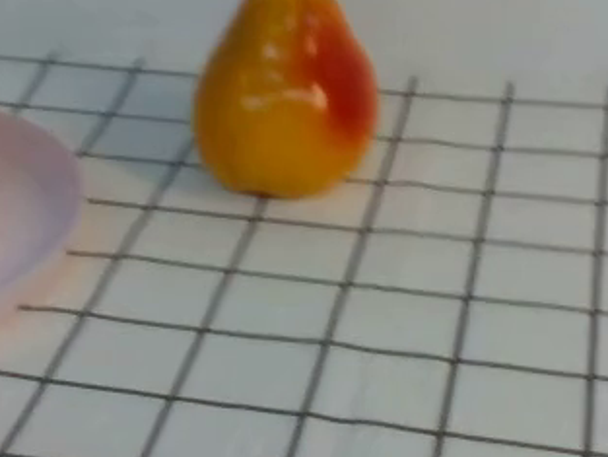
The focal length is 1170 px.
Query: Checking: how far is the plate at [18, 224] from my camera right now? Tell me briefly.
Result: 19.1 in, roughly.
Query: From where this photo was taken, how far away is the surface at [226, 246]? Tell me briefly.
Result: Around 19.0 in.
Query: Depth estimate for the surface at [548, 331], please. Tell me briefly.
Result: About 17.4 in.
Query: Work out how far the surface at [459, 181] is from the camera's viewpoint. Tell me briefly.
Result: It's roughly 20.7 in from the lens.
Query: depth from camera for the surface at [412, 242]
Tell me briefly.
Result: 19.2 in from the camera.
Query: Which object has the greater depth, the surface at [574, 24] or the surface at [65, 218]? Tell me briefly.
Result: The surface at [574, 24] is further.
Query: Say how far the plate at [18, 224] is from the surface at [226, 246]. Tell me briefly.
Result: They're about 3.4 in apart.
